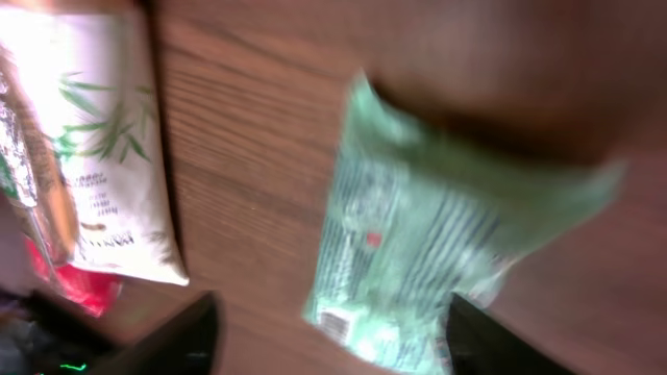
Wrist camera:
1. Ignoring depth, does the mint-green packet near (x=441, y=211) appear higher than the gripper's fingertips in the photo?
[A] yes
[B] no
[A] yes
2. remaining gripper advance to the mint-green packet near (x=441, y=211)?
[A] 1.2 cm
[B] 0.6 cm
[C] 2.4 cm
[C] 2.4 cm
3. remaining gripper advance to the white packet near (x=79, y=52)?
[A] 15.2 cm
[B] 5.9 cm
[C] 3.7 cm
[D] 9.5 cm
[B] 5.9 cm
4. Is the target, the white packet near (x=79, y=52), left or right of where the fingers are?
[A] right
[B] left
[B] left
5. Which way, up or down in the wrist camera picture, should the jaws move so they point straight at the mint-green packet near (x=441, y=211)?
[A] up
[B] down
[A] up
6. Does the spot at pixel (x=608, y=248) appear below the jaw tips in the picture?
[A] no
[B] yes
[A] no
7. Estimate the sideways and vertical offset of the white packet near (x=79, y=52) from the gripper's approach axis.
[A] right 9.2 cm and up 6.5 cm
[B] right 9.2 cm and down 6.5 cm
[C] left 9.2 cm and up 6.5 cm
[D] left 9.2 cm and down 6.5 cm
[C] left 9.2 cm and up 6.5 cm
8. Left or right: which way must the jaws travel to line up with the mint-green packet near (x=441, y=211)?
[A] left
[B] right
[B] right
